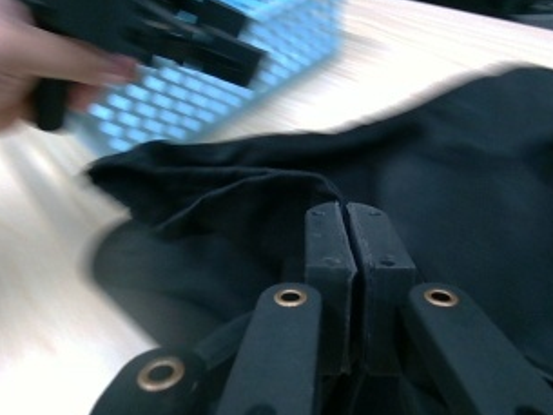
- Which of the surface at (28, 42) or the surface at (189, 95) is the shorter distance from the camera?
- the surface at (28, 42)
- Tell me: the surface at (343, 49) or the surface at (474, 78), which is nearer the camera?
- the surface at (474, 78)
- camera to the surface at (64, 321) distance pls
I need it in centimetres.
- 25.2 cm
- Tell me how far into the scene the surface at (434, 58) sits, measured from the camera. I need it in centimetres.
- 39.7 cm
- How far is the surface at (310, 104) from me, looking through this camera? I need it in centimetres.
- 37.8 cm
